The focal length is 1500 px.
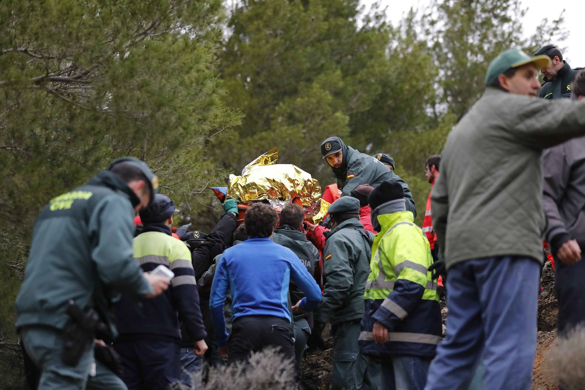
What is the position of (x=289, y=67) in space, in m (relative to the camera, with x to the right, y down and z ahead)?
(-0.08, -3.24, 38.16)

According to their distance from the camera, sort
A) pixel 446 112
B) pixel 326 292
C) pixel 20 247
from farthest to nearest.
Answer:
1. pixel 446 112
2. pixel 20 247
3. pixel 326 292

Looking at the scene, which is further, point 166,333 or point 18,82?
point 18,82

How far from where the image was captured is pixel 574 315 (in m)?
8.98

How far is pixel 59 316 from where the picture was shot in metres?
8.09

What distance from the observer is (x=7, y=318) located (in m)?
15.8

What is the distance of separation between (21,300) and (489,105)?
110 inches

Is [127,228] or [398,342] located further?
[398,342]

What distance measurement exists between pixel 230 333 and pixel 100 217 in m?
5.16

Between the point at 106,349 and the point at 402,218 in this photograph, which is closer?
the point at 106,349

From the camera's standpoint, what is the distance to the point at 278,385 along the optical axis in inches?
399

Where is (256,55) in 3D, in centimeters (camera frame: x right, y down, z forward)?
(-89, -349, 3759)

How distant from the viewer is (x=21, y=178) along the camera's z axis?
14937mm

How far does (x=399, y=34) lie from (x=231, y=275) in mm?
34937

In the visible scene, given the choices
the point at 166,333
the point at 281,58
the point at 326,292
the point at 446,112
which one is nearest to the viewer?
the point at 166,333

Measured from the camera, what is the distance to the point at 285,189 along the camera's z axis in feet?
58.0

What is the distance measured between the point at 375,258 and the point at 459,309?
10.5 ft

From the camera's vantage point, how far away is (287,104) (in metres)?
36.9

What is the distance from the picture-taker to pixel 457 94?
49500mm

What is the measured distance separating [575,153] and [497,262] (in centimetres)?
163

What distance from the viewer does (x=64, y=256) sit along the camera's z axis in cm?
809

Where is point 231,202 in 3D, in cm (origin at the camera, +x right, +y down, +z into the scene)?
(-66, 8, 1614)

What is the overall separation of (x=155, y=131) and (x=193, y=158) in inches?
149
